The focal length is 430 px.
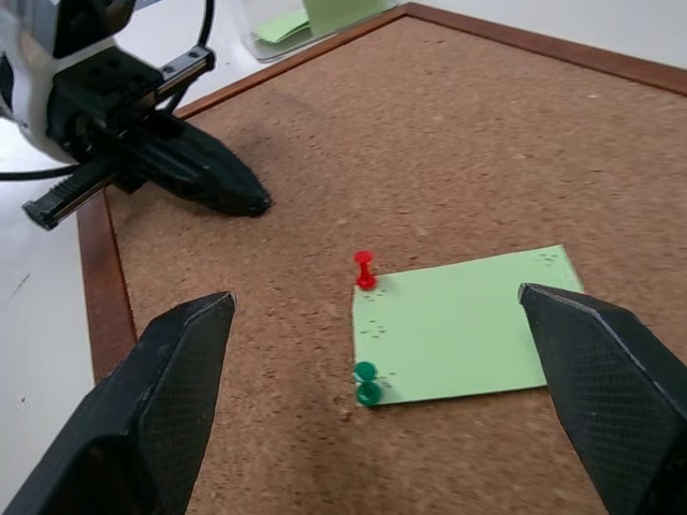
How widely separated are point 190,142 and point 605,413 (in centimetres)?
18.9

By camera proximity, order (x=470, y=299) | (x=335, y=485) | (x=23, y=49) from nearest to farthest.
(x=335, y=485) → (x=470, y=299) → (x=23, y=49)

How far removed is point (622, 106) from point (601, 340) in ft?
0.560

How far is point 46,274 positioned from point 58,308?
0.108ft

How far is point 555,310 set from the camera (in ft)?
0.289

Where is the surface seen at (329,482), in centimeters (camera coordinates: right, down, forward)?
(-0.3, 6.1, 11.4)

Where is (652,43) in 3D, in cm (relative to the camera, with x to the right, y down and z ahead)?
(18.2, -12.6, 24.3)

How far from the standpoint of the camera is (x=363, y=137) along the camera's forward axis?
0.226 m

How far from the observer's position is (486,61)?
0.827 ft

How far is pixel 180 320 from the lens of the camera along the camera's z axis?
0.253 feet

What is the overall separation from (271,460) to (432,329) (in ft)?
0.208

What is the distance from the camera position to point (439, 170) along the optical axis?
19.3 cm

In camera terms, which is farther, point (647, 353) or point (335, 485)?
point (335, 485)

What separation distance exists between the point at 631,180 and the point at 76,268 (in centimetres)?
25.1

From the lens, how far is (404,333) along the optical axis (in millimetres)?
140

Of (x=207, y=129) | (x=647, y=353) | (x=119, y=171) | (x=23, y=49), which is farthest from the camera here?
(x=207, y=129)

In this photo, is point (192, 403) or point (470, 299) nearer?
point (192, 403)

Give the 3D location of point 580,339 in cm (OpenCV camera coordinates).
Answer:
(4.5, 1.5, 7.9)

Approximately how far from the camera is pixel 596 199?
0.522 ft

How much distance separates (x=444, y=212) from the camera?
6.83 inches

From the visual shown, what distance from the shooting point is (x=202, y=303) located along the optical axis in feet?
0.281

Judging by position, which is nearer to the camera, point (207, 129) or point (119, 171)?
point (119, 171)

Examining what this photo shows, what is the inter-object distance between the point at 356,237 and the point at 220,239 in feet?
0.215
